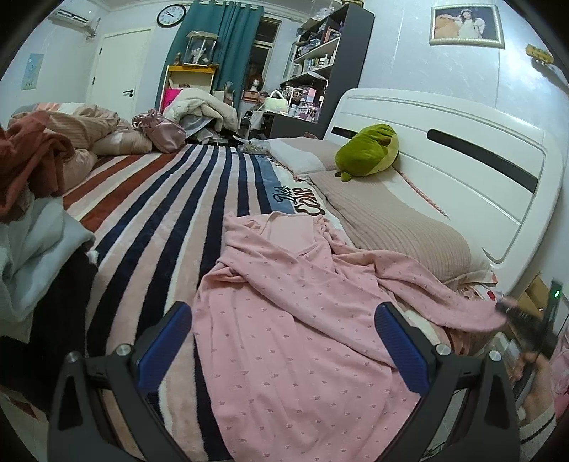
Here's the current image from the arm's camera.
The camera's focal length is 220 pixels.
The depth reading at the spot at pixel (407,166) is 82 centimetres.
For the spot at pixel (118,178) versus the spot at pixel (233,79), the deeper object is the spot at pixel (233,79).
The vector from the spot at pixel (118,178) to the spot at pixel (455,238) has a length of 101 centimetres.
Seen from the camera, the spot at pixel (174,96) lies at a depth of 197 centimetres.
